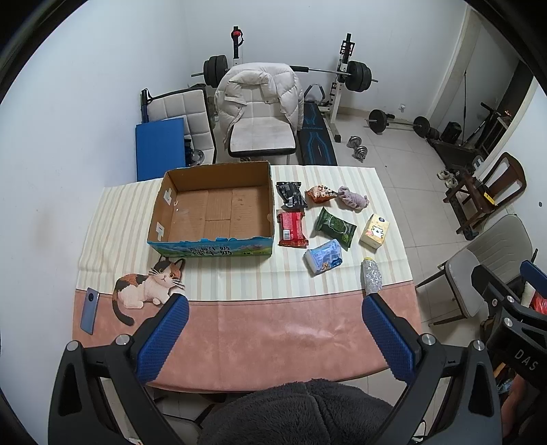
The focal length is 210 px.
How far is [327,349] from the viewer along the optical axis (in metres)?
0.474

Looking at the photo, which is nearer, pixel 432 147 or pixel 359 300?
pixel 359 300

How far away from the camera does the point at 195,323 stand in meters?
0.492

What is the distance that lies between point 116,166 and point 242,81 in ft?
3.140

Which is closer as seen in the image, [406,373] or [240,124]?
[406,373]

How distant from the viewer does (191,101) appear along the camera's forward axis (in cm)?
96.0

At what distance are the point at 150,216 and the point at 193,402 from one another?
1.087 meters

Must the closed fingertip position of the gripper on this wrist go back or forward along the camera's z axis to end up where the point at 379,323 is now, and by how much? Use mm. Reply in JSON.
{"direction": "back", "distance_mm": 37}

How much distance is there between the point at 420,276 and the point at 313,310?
1.273 metres

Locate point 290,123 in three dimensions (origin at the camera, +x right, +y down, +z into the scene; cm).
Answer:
(10.9, -79.0, 137.8)

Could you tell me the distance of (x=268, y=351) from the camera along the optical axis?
47.0 cm

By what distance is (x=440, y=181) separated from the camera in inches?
70.46

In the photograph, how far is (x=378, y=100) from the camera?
2017mm

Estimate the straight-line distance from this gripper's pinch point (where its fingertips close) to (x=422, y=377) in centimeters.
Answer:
10.0

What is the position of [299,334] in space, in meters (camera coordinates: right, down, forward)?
(0.063, 0.265, 0.493)

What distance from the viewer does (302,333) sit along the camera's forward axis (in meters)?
0.494

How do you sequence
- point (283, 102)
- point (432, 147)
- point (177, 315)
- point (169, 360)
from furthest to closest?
1. point (432, 147)
2. point (283, 102)
3. point (169, 360)
4. point (177, 315)

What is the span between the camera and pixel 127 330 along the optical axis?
1.505 ft

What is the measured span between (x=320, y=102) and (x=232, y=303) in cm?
230.5

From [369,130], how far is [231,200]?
2.196 m

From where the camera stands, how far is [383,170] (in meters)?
1.783

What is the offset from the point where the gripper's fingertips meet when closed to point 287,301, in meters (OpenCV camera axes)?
(0.031, 0.149, 0.404)

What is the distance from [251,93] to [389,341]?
1.564 m

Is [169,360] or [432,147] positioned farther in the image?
[432,147]

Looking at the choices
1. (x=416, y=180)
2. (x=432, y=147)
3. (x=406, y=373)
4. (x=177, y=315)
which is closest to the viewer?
(x=406, y=373)

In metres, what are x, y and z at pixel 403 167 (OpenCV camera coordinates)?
(1.350, -0.673, 1.831)

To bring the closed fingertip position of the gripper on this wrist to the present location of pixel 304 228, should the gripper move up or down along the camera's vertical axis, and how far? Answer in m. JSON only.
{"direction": "up", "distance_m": 0.044}
